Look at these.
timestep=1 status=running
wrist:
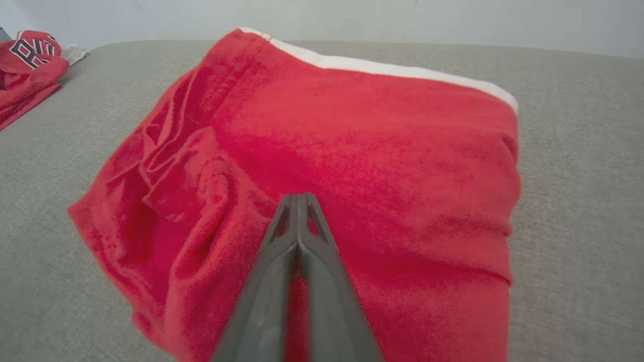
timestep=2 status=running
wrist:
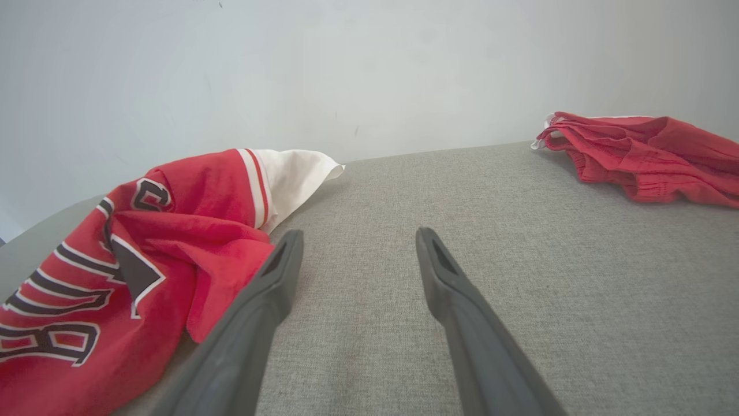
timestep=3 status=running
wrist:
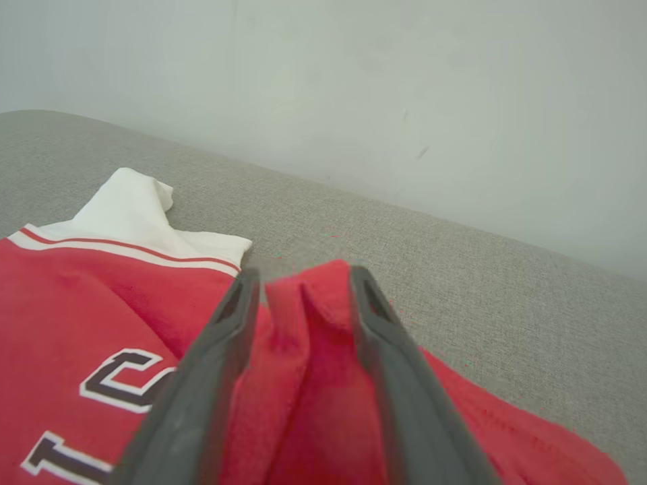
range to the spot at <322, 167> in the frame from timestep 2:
29.9 cm
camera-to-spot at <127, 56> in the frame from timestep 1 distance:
38.8 cm
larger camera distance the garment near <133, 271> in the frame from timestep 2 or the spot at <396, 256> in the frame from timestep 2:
The spot at <396, 256> in the frame from timestep 2
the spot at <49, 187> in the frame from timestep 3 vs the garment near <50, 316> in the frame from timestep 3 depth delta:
14.0 cm
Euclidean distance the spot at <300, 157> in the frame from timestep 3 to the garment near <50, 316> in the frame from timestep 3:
39.2 cm
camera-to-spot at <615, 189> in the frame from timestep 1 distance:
13.1 cm
